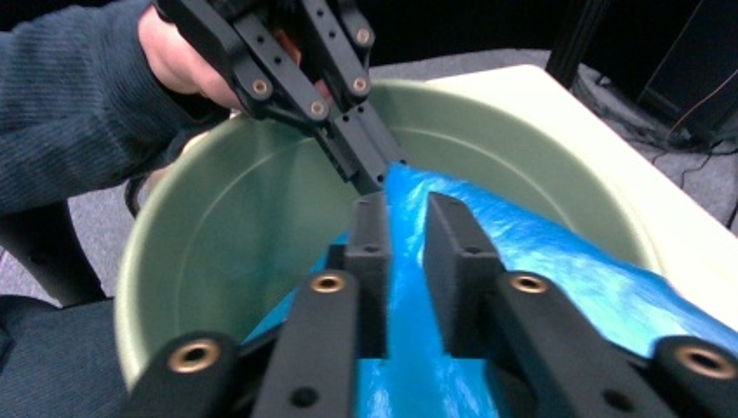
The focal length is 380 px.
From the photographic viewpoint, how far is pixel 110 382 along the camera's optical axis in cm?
32.2

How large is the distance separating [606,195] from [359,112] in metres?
0.119

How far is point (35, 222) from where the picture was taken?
41.0 centimetres

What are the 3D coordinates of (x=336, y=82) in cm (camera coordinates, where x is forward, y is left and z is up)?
(16.9, 1.4, 5.6)

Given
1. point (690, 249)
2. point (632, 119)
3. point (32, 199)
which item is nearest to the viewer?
point (32, 199)

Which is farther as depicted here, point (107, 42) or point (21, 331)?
point (21, 331)

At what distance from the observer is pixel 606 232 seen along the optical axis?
0.551 ft

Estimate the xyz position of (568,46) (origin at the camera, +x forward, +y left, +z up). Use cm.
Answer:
(136.0, -72.4, 58.8)

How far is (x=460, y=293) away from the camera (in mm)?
71

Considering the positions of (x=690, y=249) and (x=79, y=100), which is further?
(x=690, y=249)

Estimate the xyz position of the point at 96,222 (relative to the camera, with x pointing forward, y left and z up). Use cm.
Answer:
(118.3, 85.6, -4.3)

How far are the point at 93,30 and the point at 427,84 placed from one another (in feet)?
0.667

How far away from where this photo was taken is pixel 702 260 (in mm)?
379

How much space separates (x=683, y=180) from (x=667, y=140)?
0.179 metres

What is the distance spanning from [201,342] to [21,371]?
37.6cm

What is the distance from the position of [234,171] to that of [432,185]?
12.0 centimetres

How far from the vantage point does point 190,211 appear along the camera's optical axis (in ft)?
0.614

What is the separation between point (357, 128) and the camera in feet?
0.497

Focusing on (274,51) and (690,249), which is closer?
(274,51)

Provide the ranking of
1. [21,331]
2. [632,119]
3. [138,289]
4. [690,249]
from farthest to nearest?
1. [632,119]
2. [690,249]
3. [21,331]
4. [138,289]

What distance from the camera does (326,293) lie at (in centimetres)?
6.8

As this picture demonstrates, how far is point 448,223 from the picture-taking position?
0.081m

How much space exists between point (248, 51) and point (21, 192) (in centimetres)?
23.3
